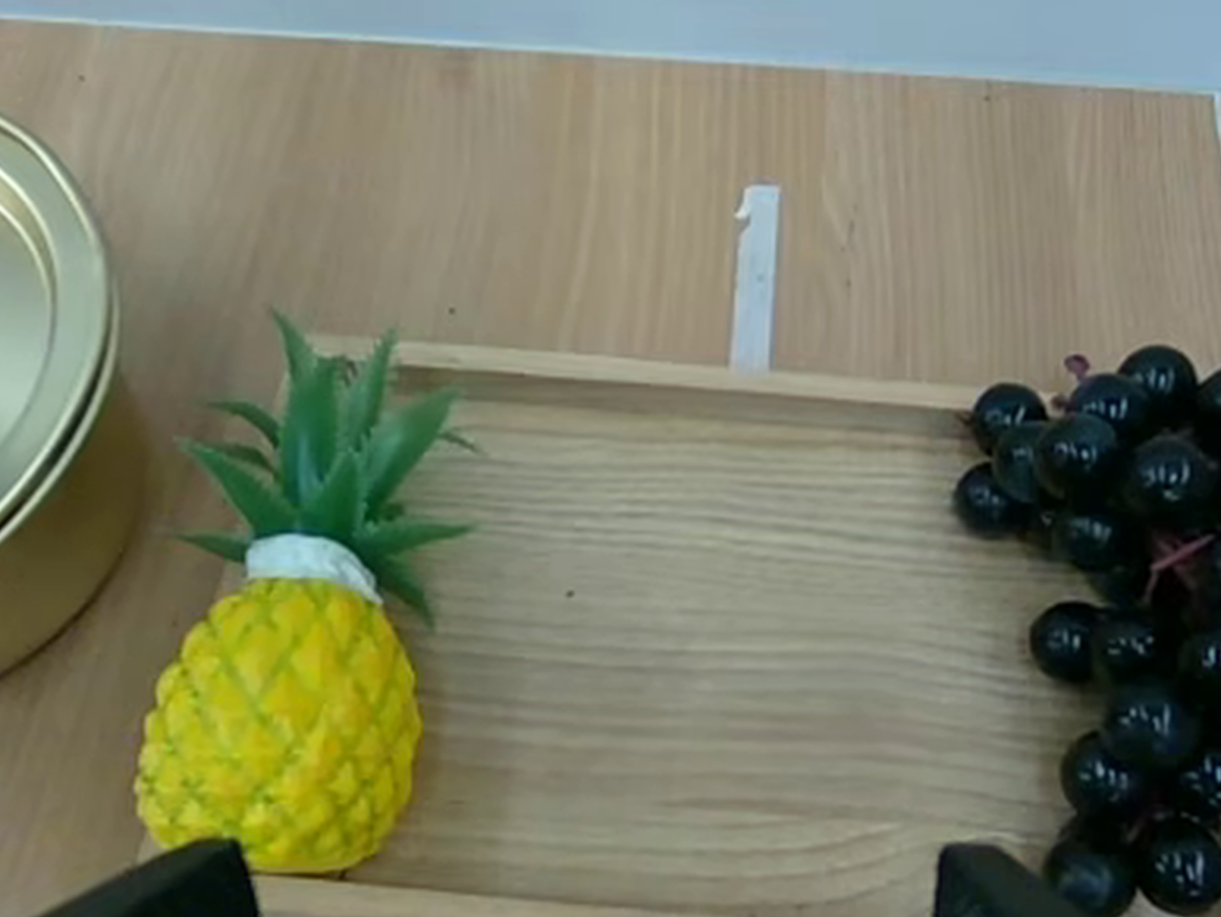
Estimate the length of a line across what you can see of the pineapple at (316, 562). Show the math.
True size ≈ 11.9 cm
Opposite edges: (271, 871), (346, 362)
Apparent size = √((346 − 271)² + (871 − 362)²) = 514 px
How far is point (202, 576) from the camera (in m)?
0.341
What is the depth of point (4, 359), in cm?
28.8
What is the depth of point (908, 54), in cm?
42.7
